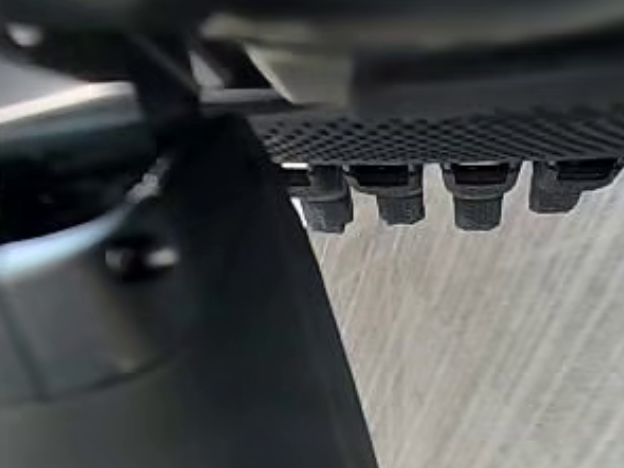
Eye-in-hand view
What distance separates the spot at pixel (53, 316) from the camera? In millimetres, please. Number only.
47
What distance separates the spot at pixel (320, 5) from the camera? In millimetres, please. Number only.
51
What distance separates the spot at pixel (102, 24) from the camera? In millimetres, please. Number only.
55
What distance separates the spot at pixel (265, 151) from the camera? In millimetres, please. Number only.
65
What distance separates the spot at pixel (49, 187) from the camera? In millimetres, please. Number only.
57
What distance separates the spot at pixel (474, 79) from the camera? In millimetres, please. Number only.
56
